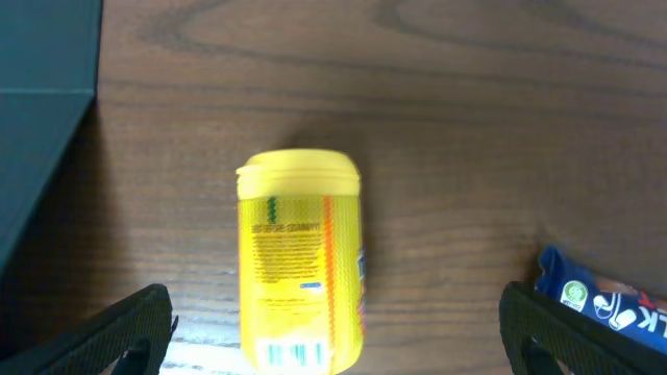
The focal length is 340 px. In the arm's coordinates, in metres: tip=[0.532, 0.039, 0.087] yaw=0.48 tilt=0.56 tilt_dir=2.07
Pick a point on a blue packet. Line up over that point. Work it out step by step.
Blue packet: pixel (615, 303)
Spot straight below the gripper: (331, 286)
Gap right in the picture ≈ 0.140 m
Gap up in the picture ≈ -0.012 m
Picture right, in the arm's axes = (cos(yaw), sin(yaw)) = (cos(0.48), sin(0.48)) = (0.887, 0.462)
Picture up, in the arm's axes = (-sin(yaw), cos(yaw)) = (-0.462, 0.887)
Move = gap right × picture right + gap up × picture up = 0.140 × (0.887, 0.462) + (-0.012) × (-0.462, 0.887) = (0.130, 0.054) m
Goal = tip + move = (0.532, 0.039) + (0.130, 0.054) = (0.662, 0.093) m
Distance to move = √(0.130² + 0.054²) = 0.141 m
Already lined up (within 0.02 m)? 0.141 ≥ 0.02, so no
